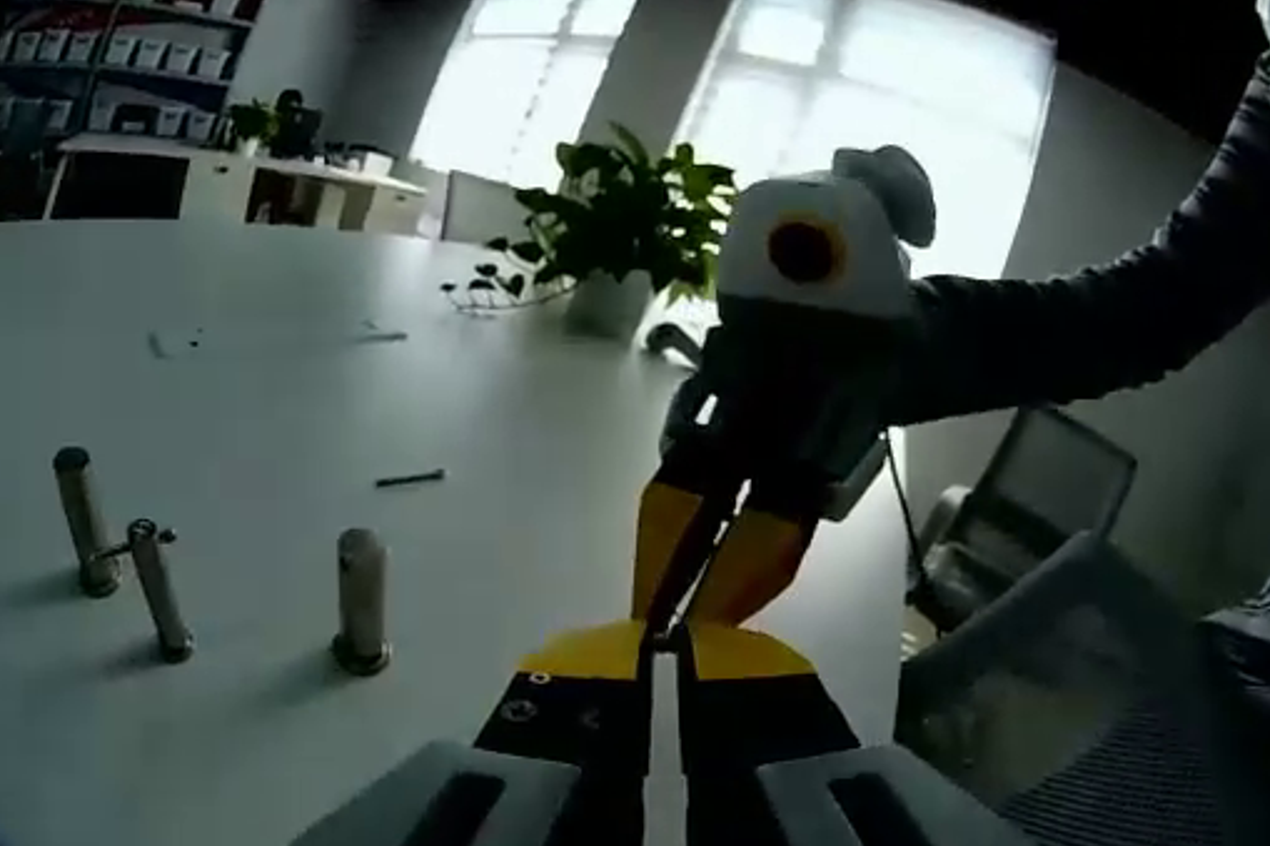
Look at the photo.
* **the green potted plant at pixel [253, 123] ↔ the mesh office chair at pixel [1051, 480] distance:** 4.164 m.
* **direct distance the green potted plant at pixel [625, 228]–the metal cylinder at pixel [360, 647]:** 0.753 m.
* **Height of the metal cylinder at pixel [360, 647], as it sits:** 0.066 m.
